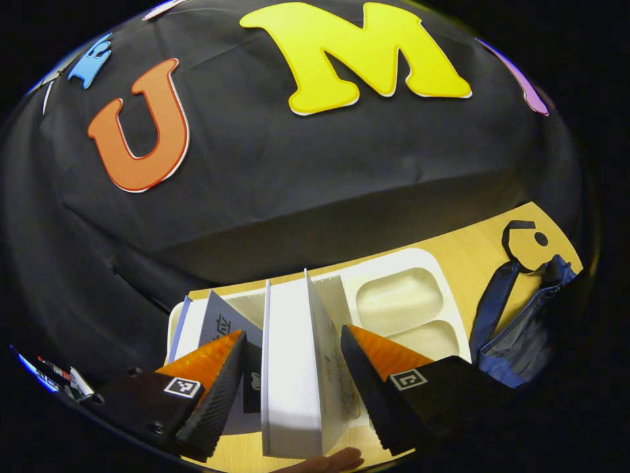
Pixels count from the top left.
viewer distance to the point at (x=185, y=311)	14.4 cm
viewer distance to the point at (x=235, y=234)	38.6 cm
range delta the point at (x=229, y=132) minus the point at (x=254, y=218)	-9.8 cm
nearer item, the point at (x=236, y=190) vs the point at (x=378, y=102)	The point at (x=378, y=102)
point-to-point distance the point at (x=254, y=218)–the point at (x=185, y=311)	24.9 cm
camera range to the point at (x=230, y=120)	25.8 cm
